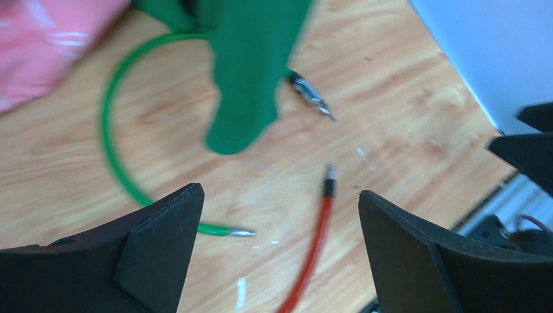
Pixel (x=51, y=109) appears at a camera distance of 13 in.
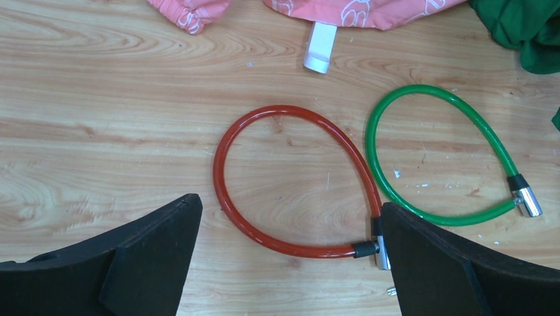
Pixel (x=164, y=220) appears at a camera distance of 4 in.
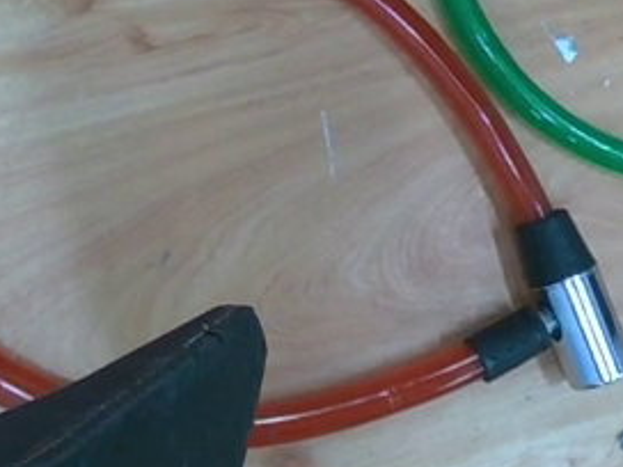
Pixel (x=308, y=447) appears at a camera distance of 13 in.
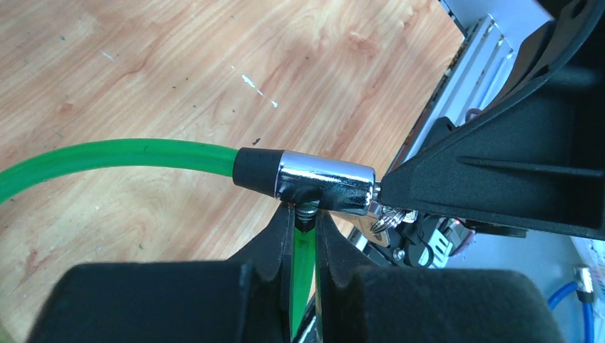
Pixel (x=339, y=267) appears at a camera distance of 3 in.
